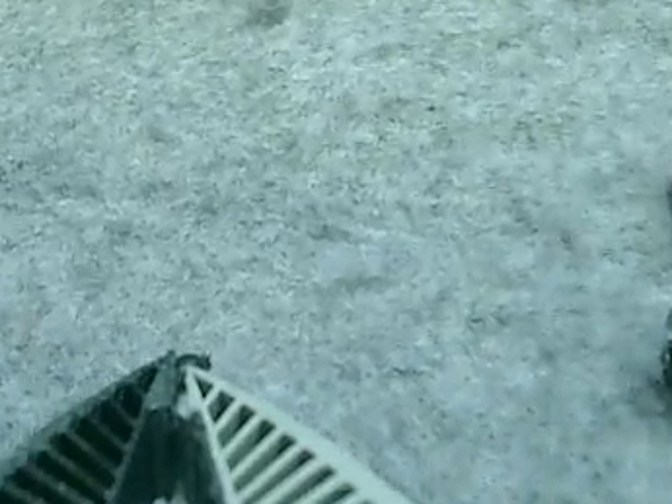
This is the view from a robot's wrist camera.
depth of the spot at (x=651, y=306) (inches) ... 8.3
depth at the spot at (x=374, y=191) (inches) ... 9.0
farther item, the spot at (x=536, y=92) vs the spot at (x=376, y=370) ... spot at (x=536, y=92)
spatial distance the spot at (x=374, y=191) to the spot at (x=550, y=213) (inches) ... 1.7
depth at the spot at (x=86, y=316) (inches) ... 8.3
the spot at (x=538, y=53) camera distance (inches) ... 9.8
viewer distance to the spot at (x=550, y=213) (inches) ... 8.8
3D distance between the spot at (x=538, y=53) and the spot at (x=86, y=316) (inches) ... 5.6
